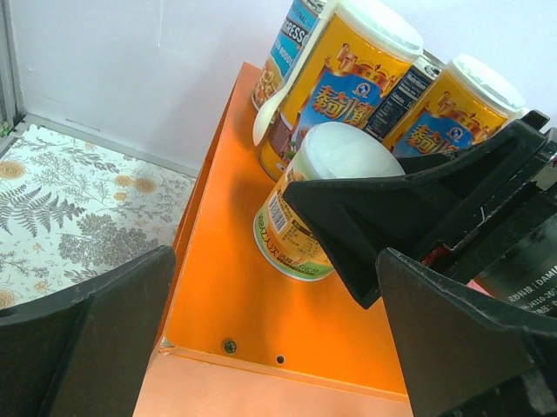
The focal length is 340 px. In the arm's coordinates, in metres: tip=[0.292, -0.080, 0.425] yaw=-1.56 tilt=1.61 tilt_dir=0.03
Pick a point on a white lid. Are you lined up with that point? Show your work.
White lid: pixel (339, 151)
Spot straight below the gripper: (219, 320)
Offset right in the picture ~ 0.035 m
Offset up in the picture ~ 0.075 m
Picture right, in the arm's axes = (cos(yaw), sin(yaw)) = (cos(-1.56), sin(-1.56)) = (0.011, -1.000)
Picture up, in the arm's axes = (-sin(yaw), cos(yaw)) = (1.000, 0.011)
Move = offset right * picture right + offset up * picture up = 0.035 * (0.011, -1.000) + 0.075 * (1.000, 0.011) = (0.075, -0.034) m
Goal = tip + move = (0.292, -0.080) + (0.075, -0.034) = (0.367, -0.114) m
Length of the move = sqrt(0.075**2 + (-0.034)**2) = 0.082 m
Lined up (within 0.02 m)? 0.082 >= 0.02, so no
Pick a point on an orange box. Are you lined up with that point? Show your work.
Orange box: pixel (335, 343)
Spot straight below the gripper: (219, 320)
Offset right in the picture ~ 0.080 m
Offset up in the picture ~ -0.001 m
Picture right, in the arm's axes = (cos(yaw), sin(yaw)) = (cos(-1.56), sin(-1.56)) = (0.011, -1.000)
Picture up, in the arm's axes = (-sin(yaw), cos(yaw)) = (1.000, 0.011)
Move = offset right * picture right + offset up * picture up = 0.080 * (0.011, -1.000) + (-0.001) * (1.000, 0.011) = (0.000, -0.080) m
Goal = tip + move = (0.292, -0.080) + (0.000, -0.080) = (0.292, -0.160) m
Length of the move = sqrt(0.000**2 + (-0.080)**2) = 0.080 m
Lined up (within 0.02 m)? 0.080 >= 0.02, so no
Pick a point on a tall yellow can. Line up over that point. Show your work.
Tall yellow can: pixel (366, 48)
Spot straight below the gripper: (219, 320)
Offset right in the picture ~ 0.034 m
Offset up in the picture ~ 0.129 m
Picture right, in the arm's axes = (cos(yaw), sin(yaw)) = (cos(-1.56), sin(-1.56)) = (0.011, -1.000)
Picture up, in the arm's axes = (-sin(yaw), cos(yaw)) = (1.000, 0.011)
Move = offset right * picture right + offset up * picture up = 0.034 * (0.011, -1.000) + 0.129 * (1.000, 0.011) = (0.129, -0.033) m
Goal = tip + move = (0.292, -0.080) + (0.129, -0.033) = (0.421, -0.113) m
Length of the move = sqrt(0.129**2 + (-0.033)**2) = 0.133 m
Lined up before moving (within 0.02 m)? 0.133 >= 0.02, so no
